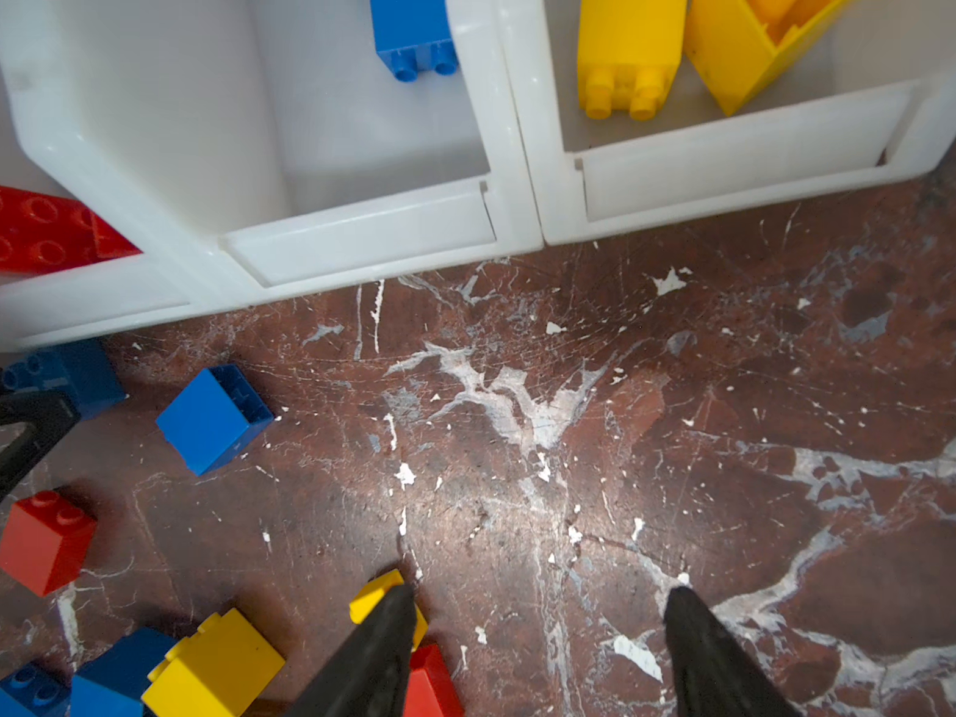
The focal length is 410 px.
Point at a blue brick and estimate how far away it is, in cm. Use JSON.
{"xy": [108, 708], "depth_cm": 19.7}
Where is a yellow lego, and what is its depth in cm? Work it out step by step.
Position in the image: (629, 32)
Opposite edges: (577, 58), (679, 60)
Size in pixels = √((679 − 577)² + (60 − 58)²) = 102 px
Real size ≈ 3.1 cm
Depth = focal length × real size / size in pixels = 410 × 3.1 / 102 = 12.5 cm
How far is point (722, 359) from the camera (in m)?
0.169
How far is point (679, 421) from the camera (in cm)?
17.4
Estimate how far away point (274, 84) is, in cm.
17.5
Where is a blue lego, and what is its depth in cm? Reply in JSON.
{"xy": [218, 413], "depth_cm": 18.6}
